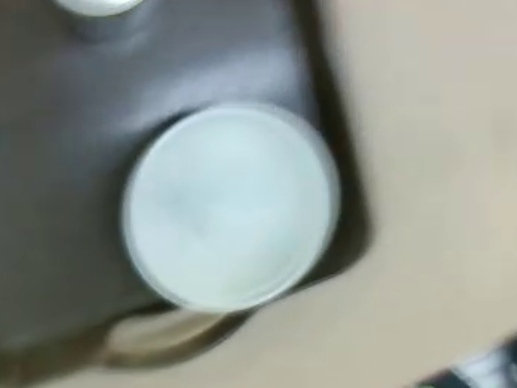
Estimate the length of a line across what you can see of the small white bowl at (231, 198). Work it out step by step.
True span ≈ 13.1 cm
Edge pixels: (230, 105), (230, 310)
Span in pixels = 310 - 105 = 205 px
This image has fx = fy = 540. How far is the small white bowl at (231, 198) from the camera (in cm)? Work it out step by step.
Distance from the camera = focal length * true span / span in pixels = 540 * 13.1 / 205 = 34.5 cm
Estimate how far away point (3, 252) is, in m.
0.33
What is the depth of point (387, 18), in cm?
37.0
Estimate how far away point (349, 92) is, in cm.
37.2
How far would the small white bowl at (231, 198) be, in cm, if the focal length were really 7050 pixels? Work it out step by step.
Distance from the camera = focal length * true span / span in pixels = 7050 * 13.1 / 205 = 450.5 cm
